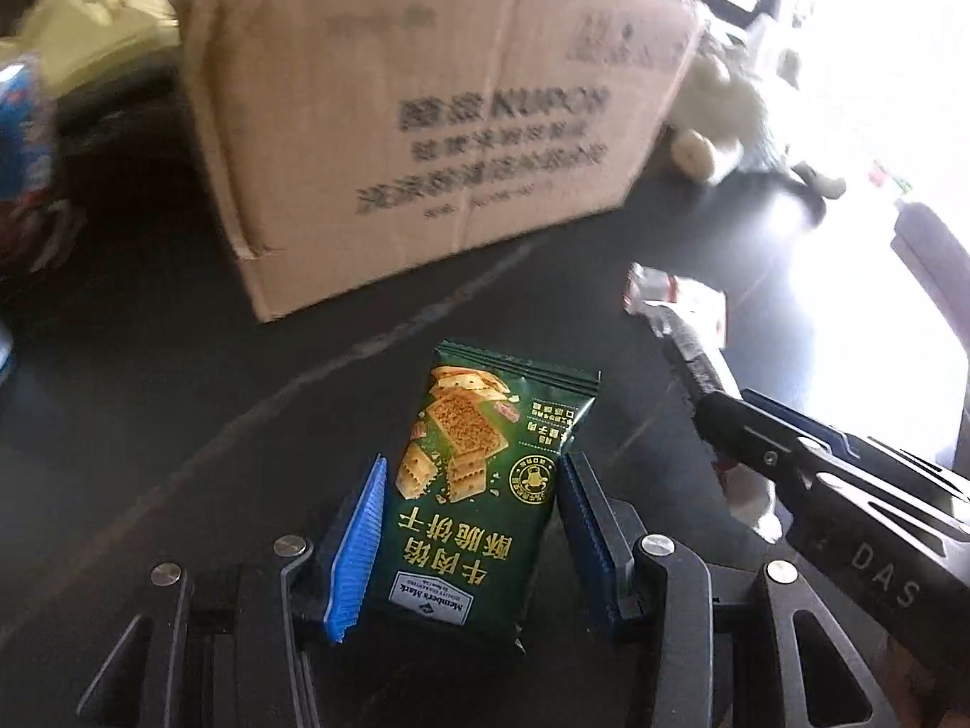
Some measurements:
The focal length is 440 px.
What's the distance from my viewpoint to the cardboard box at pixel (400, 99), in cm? approximately 12.7 cm
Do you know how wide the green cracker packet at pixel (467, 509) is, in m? approximately 0.043 m
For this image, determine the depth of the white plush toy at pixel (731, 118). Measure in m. approximately 0.309 m
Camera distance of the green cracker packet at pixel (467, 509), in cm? approximately 10.9 cm
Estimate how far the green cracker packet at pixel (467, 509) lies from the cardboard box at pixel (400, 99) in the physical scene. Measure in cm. approximately 12.9 cm
